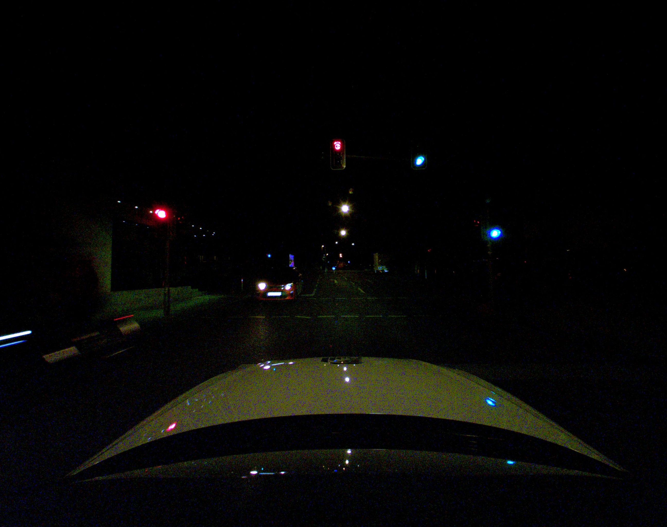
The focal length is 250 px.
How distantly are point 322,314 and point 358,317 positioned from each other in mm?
1138

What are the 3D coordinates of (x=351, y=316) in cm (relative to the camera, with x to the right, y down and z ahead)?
(38, 156, 732)

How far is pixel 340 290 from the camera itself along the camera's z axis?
1466 centimetres

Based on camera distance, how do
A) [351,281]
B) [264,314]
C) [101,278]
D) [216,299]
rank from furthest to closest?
1. [351,281]
2. [216,299]
3. [264,314]
4. [101,278]

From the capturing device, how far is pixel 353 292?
13655 mm

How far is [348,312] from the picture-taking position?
26.2ft

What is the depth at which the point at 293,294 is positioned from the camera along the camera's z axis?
10464mm

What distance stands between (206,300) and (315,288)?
23.5 feet

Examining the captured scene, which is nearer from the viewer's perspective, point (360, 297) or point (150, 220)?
point (150, 220)

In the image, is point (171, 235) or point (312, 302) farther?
point (312, 302)

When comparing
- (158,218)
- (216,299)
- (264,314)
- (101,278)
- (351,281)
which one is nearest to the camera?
(101,278)

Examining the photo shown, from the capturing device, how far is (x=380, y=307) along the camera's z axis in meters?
8.75

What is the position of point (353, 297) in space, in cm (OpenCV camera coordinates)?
(72, 162, 1140)

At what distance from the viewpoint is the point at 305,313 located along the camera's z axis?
7995 mm

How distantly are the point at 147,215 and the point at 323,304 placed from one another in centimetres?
664

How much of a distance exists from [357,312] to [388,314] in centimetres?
103

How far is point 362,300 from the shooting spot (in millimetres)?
10563

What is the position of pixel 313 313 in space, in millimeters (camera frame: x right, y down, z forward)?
(-778, 1602, 7922)

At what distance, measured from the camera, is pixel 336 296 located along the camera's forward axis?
1220cm

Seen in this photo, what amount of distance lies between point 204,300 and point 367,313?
7151 mm

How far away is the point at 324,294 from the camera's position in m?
13.1

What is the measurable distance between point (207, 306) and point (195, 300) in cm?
150

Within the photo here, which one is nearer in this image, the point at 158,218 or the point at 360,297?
the point at 158,218
